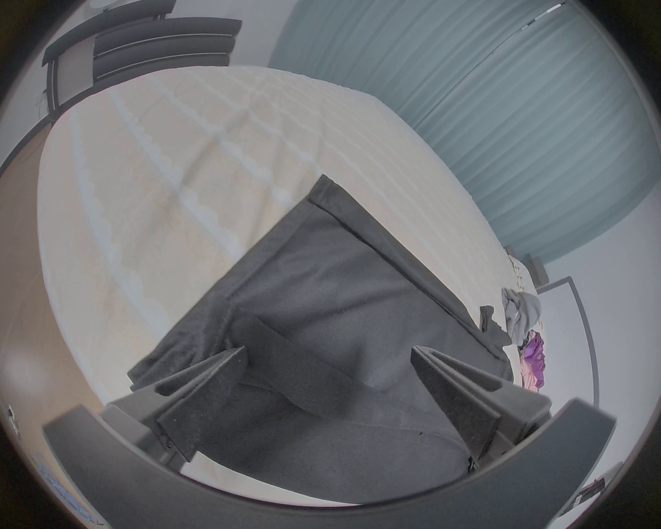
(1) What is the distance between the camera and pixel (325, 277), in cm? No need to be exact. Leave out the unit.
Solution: 16
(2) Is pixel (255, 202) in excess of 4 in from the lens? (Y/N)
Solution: Y
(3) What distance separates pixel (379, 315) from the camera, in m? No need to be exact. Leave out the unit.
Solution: 0.17
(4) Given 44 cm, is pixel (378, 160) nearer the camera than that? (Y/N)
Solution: Y
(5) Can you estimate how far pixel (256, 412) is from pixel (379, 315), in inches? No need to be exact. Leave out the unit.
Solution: 5
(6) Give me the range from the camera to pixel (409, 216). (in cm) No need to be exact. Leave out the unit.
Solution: 30
